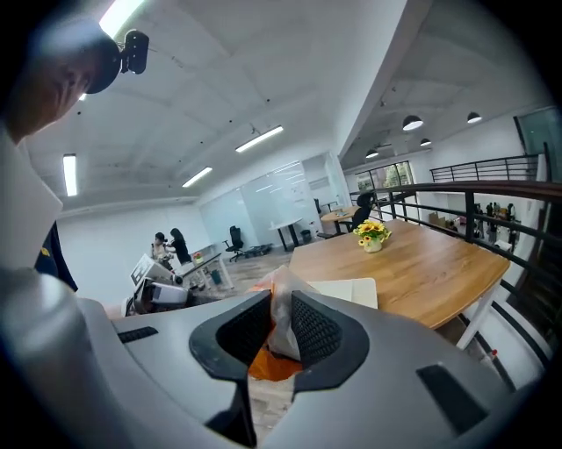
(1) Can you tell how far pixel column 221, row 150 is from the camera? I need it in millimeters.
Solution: Maybe 3554 mm.
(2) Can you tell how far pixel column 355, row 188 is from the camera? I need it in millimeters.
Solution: Maybe 5492 mm.
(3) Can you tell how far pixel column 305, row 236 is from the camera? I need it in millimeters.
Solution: Maybe 3728 mm.
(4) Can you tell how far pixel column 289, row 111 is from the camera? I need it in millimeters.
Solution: Maybe 2737 mm.
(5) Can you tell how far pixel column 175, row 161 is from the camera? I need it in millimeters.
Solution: Maybe 3137 mm.
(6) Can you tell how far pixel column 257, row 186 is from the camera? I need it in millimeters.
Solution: Maybe 3930 mm.
